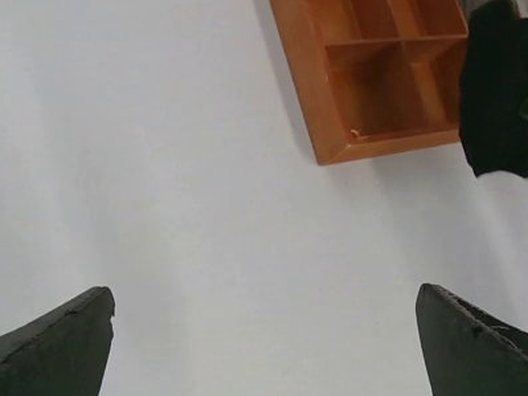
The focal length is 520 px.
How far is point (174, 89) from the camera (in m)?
0.41
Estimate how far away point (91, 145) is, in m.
0.37
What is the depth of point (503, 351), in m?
0.10
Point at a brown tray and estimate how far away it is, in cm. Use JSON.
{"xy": [369, 19], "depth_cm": 47.6}
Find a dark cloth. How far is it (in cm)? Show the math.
Location: (508, 49)
Endpoints: (514, 5), (514, 172)
Size in the image = 172 - 5 = 167 px
Physical size ≈ 11.2 cm
Depth = focal length · physical size / size in the image = 520 · 11.2 / 167 = 34.9 cm
